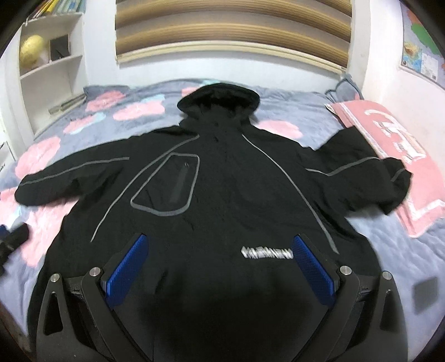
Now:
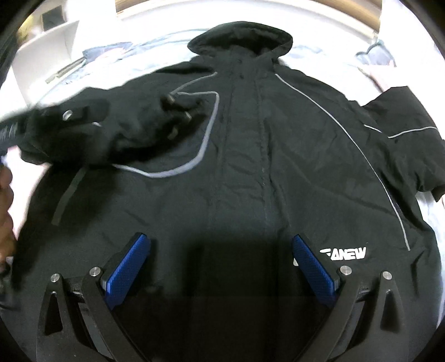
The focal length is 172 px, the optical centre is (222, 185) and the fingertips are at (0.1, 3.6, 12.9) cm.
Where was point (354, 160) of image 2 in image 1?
[292, 197]
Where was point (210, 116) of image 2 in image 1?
[194, 175]
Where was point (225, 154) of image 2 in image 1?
[203, 203]
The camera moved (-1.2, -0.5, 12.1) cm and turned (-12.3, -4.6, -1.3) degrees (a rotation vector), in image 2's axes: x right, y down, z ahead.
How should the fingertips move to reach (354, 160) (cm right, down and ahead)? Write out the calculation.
Same point in image 1: (292, 197)
Lens distortion: too large to triangulate
Estimated depth ≈ 15.9 cm
Right of the camera ≈ 15.7 cm
Down from the camera ≈ -2.9 cm
From the fingertips = (right, down, depth) - fingertips = (15.7, -2.9, 15.9) - (0.1, 3.6, 12.9) = (15.6, -6.5, 3.0) cm
Between the fingers? no
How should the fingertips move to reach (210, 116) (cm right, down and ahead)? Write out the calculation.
Same point in image 1: (194, 175)
Lens distortion: too large to triangulate
Estimated depth ≈ 19.7 cm
Right of the camera ≈ -1.4 cm
Down from the camera ≈ -8.4 cm
From the fingertips = (right, down, depth) - fingertips = (-1.4, -8.4, 19.7) - (0.1, 3.6, 12.9) = (-1.5, -12.0, 6.8) cm
Between the fingers? no
